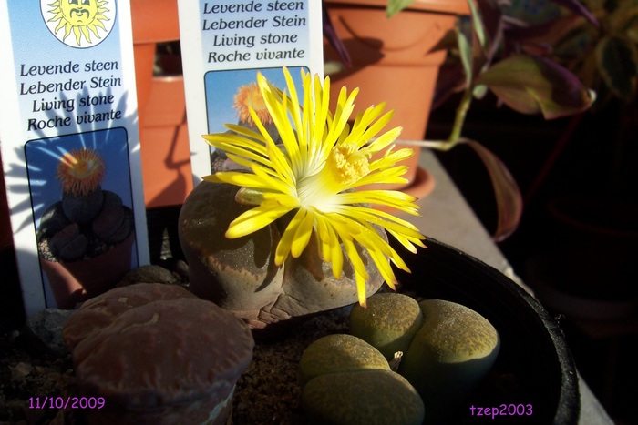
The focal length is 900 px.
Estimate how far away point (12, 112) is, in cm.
16.9
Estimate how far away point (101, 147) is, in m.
0.181
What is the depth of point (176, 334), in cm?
13.6
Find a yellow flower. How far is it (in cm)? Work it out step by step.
Location: (321, 177)
Opposite edges: (253, 110), (408, 270)
Size in pixels = √((408 − 253)² + (270 − 110)²) = 223 px
Actual size ≈ 4.0 cm
Depth = focal length × actual size ÷ size in pixels = 900 × 4.0 ÷ 223 = 16.1 cm
